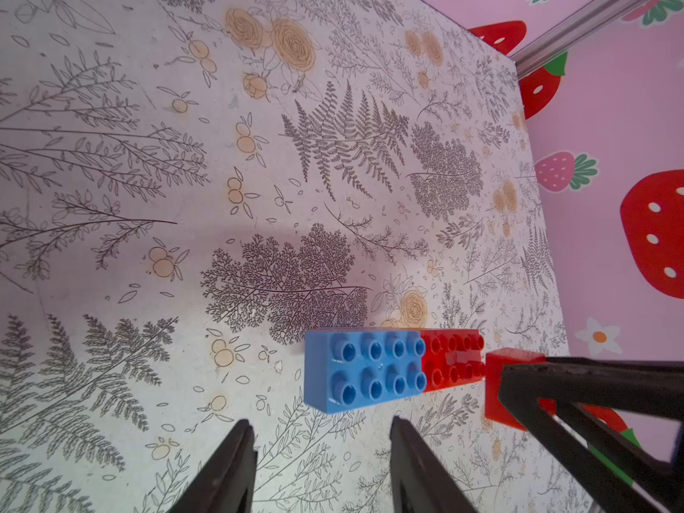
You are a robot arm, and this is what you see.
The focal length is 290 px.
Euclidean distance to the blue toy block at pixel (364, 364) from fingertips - 0.041 m
